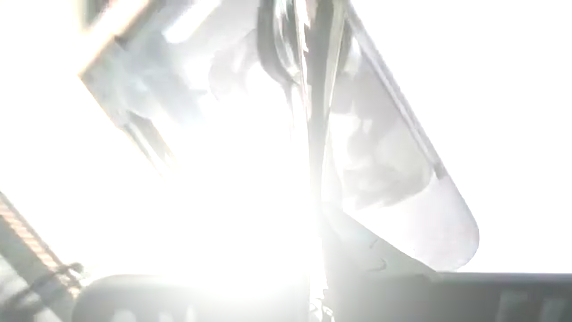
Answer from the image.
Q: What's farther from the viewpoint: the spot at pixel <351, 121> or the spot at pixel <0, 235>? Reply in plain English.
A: The spot at pixel <0, 235> is further.
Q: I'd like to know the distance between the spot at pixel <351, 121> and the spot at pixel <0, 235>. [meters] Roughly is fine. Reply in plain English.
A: Around 2.21 m.
